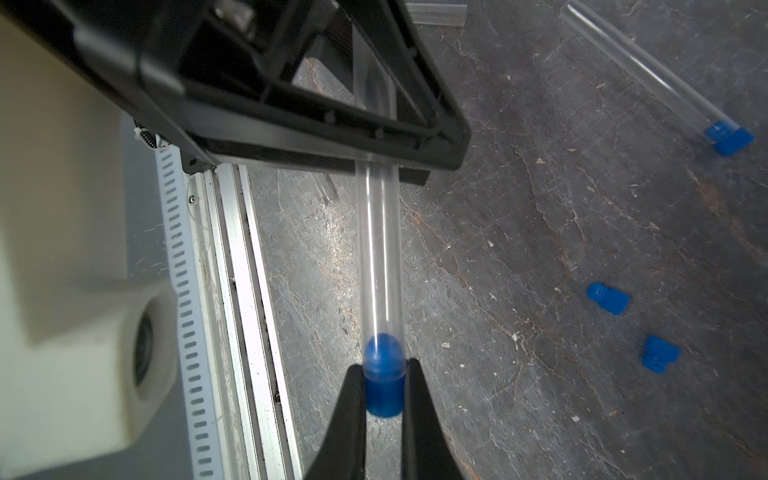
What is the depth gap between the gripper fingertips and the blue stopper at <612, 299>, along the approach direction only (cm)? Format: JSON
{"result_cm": 9.0}
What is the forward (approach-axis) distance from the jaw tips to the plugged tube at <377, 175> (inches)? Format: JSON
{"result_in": 1.0}
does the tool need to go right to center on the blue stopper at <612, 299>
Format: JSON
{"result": true}
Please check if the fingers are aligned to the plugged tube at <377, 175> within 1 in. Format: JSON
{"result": false}
